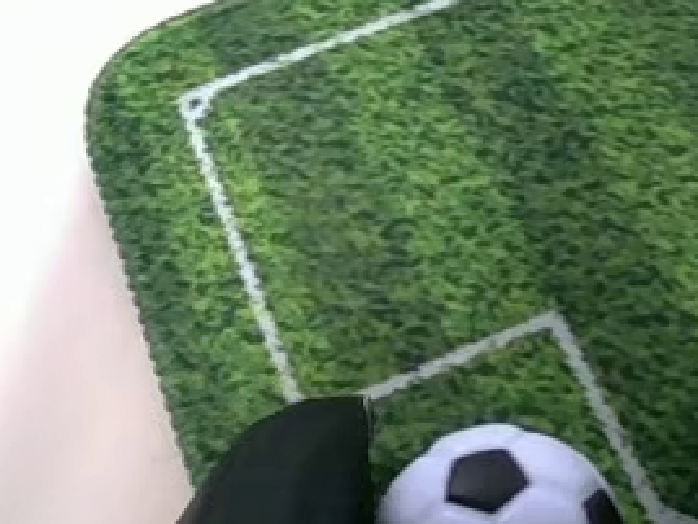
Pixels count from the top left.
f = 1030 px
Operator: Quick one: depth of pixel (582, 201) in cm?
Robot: 11.6
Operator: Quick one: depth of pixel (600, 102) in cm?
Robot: 12.2
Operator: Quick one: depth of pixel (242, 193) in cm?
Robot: 12.3
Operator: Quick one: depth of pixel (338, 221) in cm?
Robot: 12.0
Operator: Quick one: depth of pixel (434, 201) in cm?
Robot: 11.9
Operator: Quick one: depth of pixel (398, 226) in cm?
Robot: 11.8
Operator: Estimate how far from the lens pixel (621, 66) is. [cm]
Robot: 12.4
